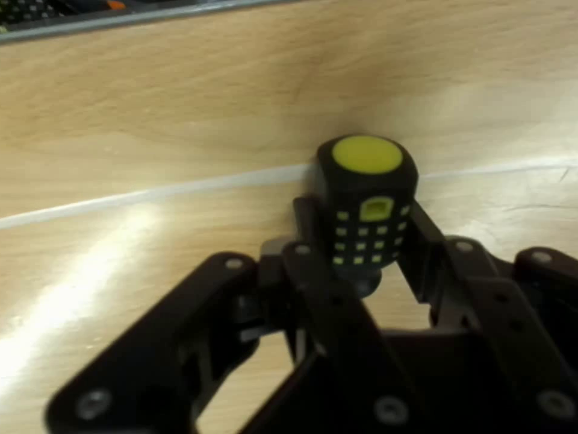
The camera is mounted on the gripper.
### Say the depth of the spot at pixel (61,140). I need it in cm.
17

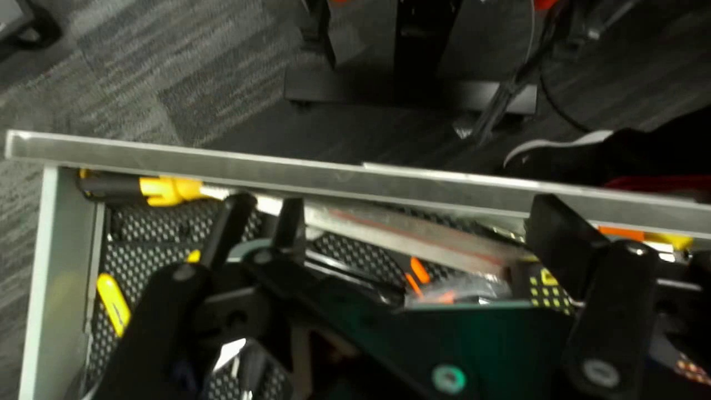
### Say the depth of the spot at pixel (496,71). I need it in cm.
92

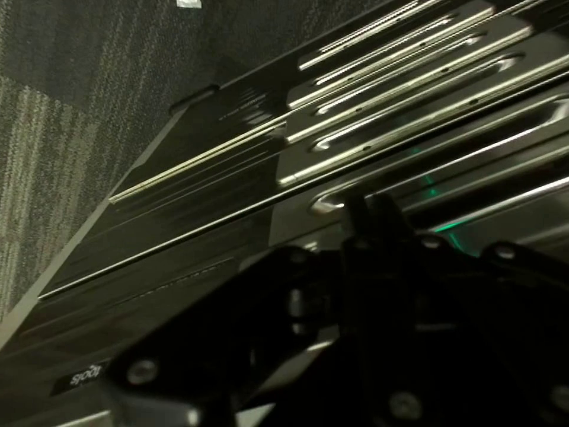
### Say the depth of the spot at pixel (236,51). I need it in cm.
78

